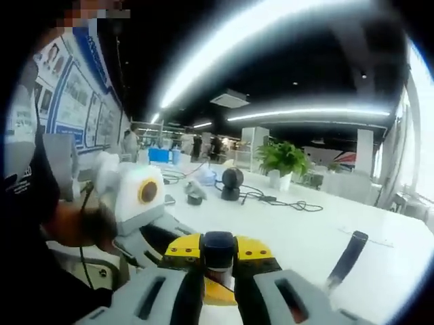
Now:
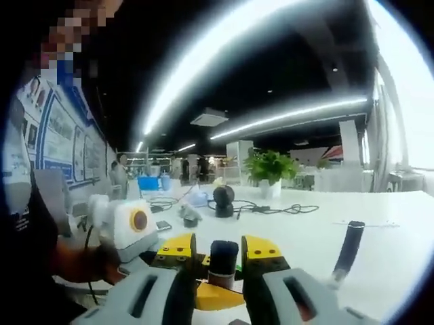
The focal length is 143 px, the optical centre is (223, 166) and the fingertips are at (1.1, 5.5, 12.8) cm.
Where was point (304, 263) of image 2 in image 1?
[300, 262]
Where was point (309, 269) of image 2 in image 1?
[302, 271]
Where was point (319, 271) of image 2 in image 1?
[314, 274]
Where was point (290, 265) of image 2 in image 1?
[281, 267]
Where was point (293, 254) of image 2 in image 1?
[292, 251]
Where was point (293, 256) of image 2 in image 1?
[292, 253]
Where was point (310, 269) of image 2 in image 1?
[304, 271]
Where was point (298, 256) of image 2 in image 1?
[296, 254]
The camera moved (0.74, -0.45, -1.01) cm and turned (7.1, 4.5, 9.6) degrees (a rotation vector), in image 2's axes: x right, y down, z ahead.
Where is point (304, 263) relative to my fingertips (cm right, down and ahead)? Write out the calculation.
In image 1: (300, 262)
Lens distortion: too large to triangulate
Depth ≈ 22.1 cm
Right of the camera ≈ 17.5 cm
Down from the camera ≈ 21.1 cm
Offset = (right, down, depth) − fingertips = (17.5, 21.1, 22.1) − (1.1, 5.5, 12.8) = (16.4, 15.6, 9.3) cm
Would closing now pinch that exact spot? no
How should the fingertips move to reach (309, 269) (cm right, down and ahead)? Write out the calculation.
In image 1: (302, 271)
Lens distortion: too large to triangulate
Depth ≈ 19.3 cm
Right of the camera ≈ 17.4 cm
Down from the camera ≈ 21.1 cm
Offset = (right, down, depth) − fingertips = (17.4, 21.1, 19.3) − (1.1, 5.5, 12.8) = (16.3, 15.6, 6.5) cm
Would closing now pinch that exact spot? no
